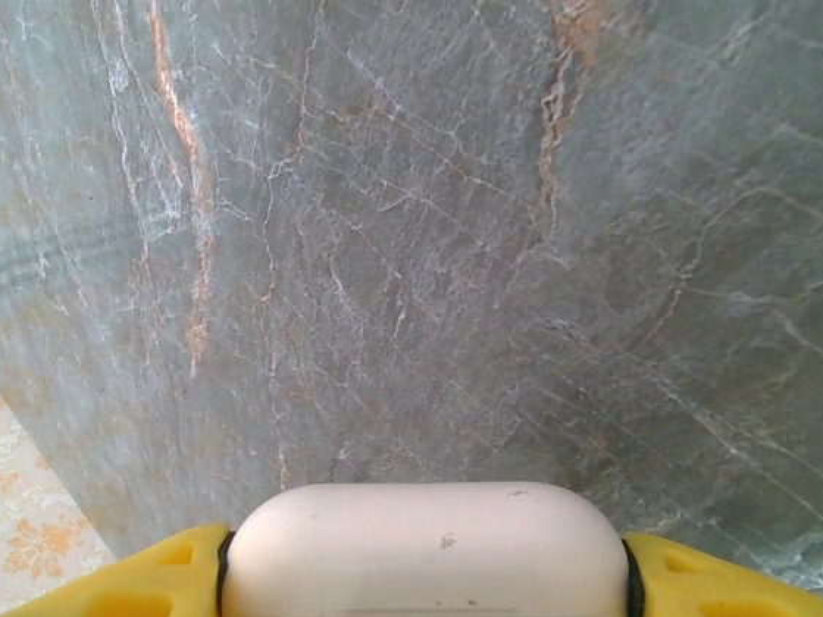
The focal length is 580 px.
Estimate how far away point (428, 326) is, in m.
0.123
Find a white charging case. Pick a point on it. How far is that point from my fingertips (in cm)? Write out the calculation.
Where the fingertips would meet: at (441, 563), depth: about 9.3 cm
White charging case: at (465, 594), depth: about 7.1 cm
Forward = object depth - fingertip depth = 7.1 - 9.3 = -2.2 cm
Right of the fingertips: about 0.3 cm
Down from the fingertips: about -0.5 cm
Straight-line distance = sqrt(forward^2 + right^2 + down^2) = sqrt((-2.2)^2 + 0.3^2 + (-0.5)^2) = 2.3 cm
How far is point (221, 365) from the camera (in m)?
0.194
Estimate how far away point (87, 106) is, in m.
0.176
